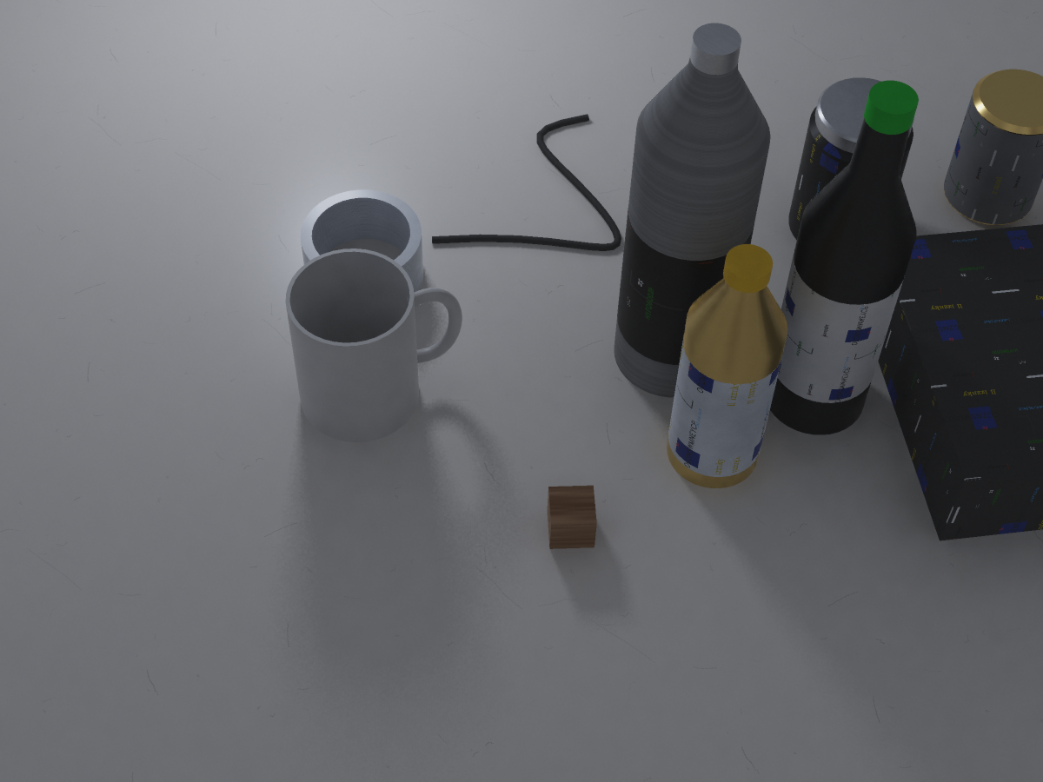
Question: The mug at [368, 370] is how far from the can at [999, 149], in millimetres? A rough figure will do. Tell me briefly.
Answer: approx 529 mm

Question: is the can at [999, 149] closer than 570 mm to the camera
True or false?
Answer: false

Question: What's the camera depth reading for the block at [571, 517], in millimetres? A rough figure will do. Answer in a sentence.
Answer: I'd say 1123 mm.

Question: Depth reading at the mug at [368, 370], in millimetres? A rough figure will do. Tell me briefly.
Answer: About 1131 mm.

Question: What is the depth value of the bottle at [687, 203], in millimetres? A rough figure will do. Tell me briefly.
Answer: Roughly 1060 mm.

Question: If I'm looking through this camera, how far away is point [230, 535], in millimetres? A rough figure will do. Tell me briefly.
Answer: 1146 mm from the camera.

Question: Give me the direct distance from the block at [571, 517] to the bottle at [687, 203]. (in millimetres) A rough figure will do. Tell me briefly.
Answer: Close to 230 mm.

